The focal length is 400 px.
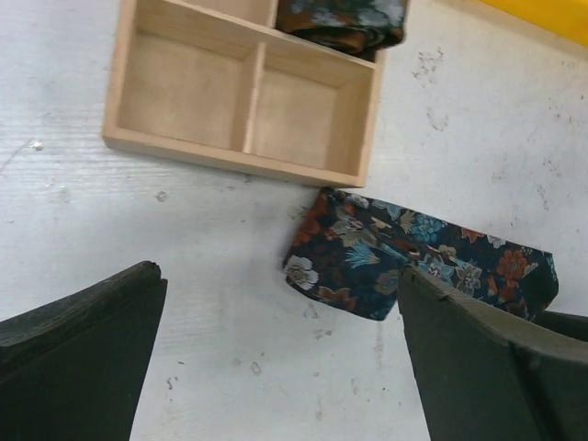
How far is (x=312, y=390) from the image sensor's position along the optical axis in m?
0.319

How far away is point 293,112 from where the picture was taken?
0.296 meters

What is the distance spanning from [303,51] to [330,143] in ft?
0.251

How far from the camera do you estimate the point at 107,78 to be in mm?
250

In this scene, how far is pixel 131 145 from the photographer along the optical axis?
225 mm

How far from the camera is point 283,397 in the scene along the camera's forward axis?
0.310 metres

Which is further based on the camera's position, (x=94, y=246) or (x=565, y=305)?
(x=565, y=305)

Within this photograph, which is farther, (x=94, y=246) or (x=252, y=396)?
(x=252, y=396)

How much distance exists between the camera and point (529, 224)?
0.400 meters

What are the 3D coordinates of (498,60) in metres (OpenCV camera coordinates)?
(0.191, -0.150, 0.371)

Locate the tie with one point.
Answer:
(419, 262)

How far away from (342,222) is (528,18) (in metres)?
0.291

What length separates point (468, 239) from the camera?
14.29 inches

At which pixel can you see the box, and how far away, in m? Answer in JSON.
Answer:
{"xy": [306, 169], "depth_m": 0.247}

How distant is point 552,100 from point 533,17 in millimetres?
84

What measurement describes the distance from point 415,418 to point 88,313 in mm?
349

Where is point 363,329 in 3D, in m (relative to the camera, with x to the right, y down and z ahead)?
(0.058, 0.091, 0.333)

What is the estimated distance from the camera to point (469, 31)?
356mm

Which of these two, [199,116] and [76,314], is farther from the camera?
[199,116]
